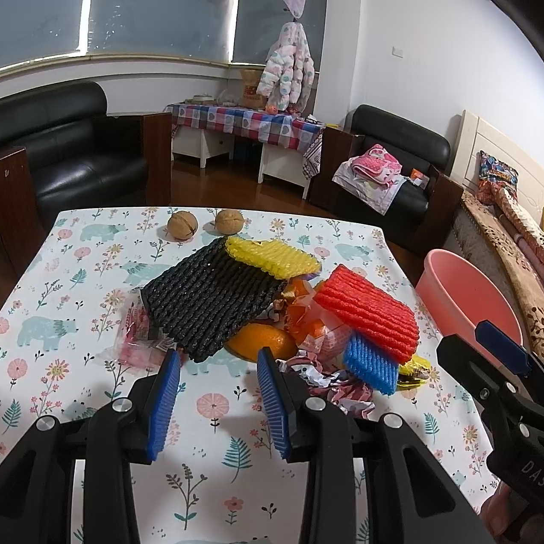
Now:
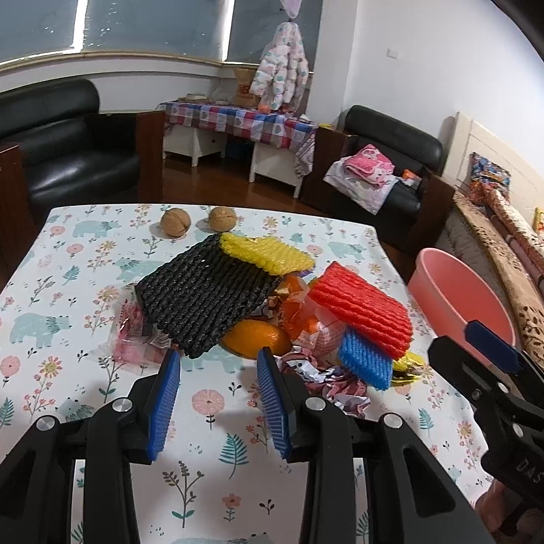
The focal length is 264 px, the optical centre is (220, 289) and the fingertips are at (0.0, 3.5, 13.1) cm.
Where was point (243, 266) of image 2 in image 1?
[248, 269]
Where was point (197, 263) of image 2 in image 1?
[203, 267]
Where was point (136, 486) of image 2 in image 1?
[137, 487]
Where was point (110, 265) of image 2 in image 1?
[117, 268]
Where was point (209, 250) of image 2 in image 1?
[215, 253]
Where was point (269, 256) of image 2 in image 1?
[274, 259]
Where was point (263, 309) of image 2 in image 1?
[269, 312]
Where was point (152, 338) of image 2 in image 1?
[158, 342]
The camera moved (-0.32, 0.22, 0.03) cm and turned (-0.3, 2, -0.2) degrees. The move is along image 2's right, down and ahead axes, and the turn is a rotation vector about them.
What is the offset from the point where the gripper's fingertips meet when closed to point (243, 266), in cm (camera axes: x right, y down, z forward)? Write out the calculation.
In image 1: (248, 269)
Lens distortion: small
With the camera's turn undone = (248, 269) rotated by (0.3, -2, 0.2) degrees = (239, 268)
Shift in x = 239 − 243 = -4 px, too small to triangulate
Depth by eye ≈ 21.2 cm
Right of the camera = (x − centre x) × depth ÷ focal length = (243 − 220) × 21.2 ÷ 264 = 1.8 cm
Down from the camera = (y − centre y) × depth ÷ focal length = (266 − 289) × 21.2 ÷ 264 = -1.8 cm
Offset = (right, down, depth) − fingertips = (1.8, -1.8, 21.2) − (0.0, 3.5, 13.1) = (1.8, -5.3, 8.1) cm
Would closing now pinch that exact spot? no
